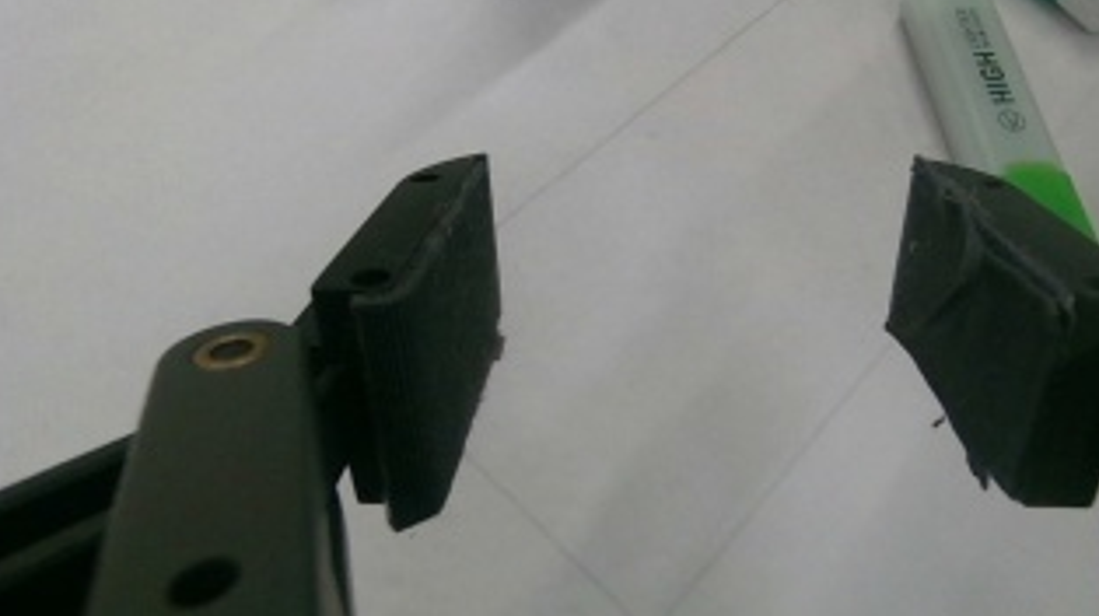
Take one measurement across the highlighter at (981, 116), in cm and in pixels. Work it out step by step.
Actual size ≈ 2.5 cm
Edges: (943, 134), (1032, 94)
Size in the image = √((1032 − 943)² + (134 − 94)²) = 98 px
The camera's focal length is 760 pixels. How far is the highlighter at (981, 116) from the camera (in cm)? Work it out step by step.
Depth = focal length × actual size / size in the image = 760 × 2.5 / 98 = 19.4 cm
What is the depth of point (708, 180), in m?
0.202
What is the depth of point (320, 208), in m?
0.195
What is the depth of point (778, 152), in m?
0.207
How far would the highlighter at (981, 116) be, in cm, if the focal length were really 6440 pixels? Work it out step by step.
Depth = focal length × actual size / size in the image = 6440 × 2.5 / 98 = 164.3 cm
